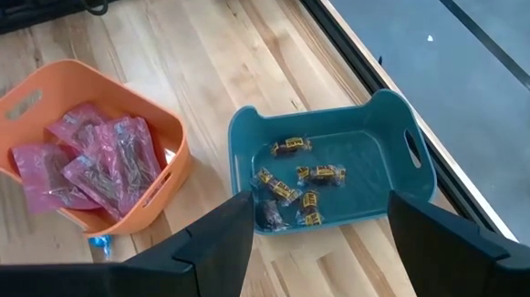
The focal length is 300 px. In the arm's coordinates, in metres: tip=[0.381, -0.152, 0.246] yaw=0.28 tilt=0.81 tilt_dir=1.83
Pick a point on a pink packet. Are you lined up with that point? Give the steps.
Pink packet: pixel (41, 159)
Spot straight below the gripper: (301, 265)
Offset right in the image ≈ -0.300 m
Offset up in the image ≈ 0.105 m
Image right, in the arm's axes = (cos(yaw), sin(yaw)) = (cos(0.28), sin(0.28)) = (0.961, 0.276)
Image up, in the arm's axes = (-sin(yaw), cos(yaw)) = (-0.276, 0.961)
Move = offset right * image right + offset up * image up = -0.300 * (0.961, 0.276) + 0.105 * (-0.276, 0.961) = (-0.317, 0.018) m
Goal = tip + move = (0.381, -0.152) + (-0.317, 0.018) = (0.064, -0.134) m
Length of the move = sqrt((-0.317)^2 + 0.018^2) = 0.318 m
Lined up (within 0.02 m)? 0.318 >= 0.02, so no
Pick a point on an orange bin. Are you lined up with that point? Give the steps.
Orange bin: pixel (67, 84)
Spot straight below the gripper: (301, 265)
Offset right in the image ≈ -0.288 m
Offset up in the image ≈ 0.197 m
Image right, in the arm's axes = (cos(yaw), sin(yaw)) = (cos(0.28), sin(0.28)) = (0.961, 0.276)
Image up, in the arm's axes = (-sin(yaw), cos(yaw)) = (-0.276, 0.961)
Move = offset right * image right + offset up * image up = -0.288 * (0.961, 0.276) + 0.197 * (-0.276, 0.961) = (-0.331, 0.110) m
Goal = tip + move = (0.381, -0.152) + (-0.331, 0.110) = (0.050, -0.042) m
Length of the move = sqrt((-0.331)^2 + 0.110^2) = 0.349 m
Lined up (within 0.02 m)? 0.349 >= 0.02, so no
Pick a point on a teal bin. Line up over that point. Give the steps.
Teal bin: pixel (358, 134)
Spot straight below the gripper: (301, 265)
Offset right in the image ≈ 0.075 m
Offset up in the image ≈ 0.165 m
Image right, in the arm's axes = (cos(yaw), sin(yaw)) = (cos(0.28), sin(0.28)) = (0.961, 0.276)
Image up, in the arm's axes = (-sin(yaw), cos(yaw)) = (-0.276, 0.961)
Move = offset right * image right + offset up * image up = 0.075 * (0.961, 0.276) + 0.165 * (-0.276, 0.961) = (0.027, 0.179) m
Goal = tip + move = (0.381, -0.152) + (0.027, 0.179) = (0.408, 0.027) m
Length of the move = sqrt(0.027^2 + 0.179^2) = 0.181 m
Lined up already (within 0.02 m)? 0.181 >= 0.02, so no
